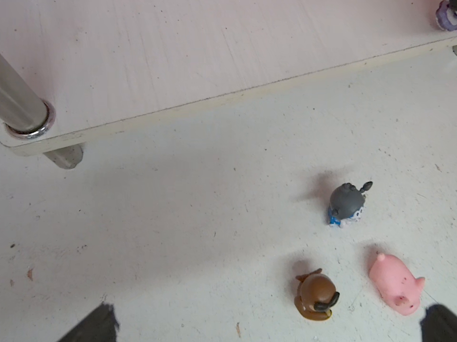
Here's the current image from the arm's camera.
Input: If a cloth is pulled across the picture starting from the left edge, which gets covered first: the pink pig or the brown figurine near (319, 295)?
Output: the brown figurine
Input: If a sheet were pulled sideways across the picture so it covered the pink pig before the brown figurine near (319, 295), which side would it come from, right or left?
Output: right
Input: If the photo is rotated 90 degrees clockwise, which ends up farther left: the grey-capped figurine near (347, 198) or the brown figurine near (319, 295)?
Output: the brown figurine
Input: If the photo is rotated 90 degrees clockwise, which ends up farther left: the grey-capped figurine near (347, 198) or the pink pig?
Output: the pink pig
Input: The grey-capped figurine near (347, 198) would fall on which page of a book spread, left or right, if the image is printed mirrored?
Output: left
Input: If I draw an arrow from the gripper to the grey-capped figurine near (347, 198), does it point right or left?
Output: right
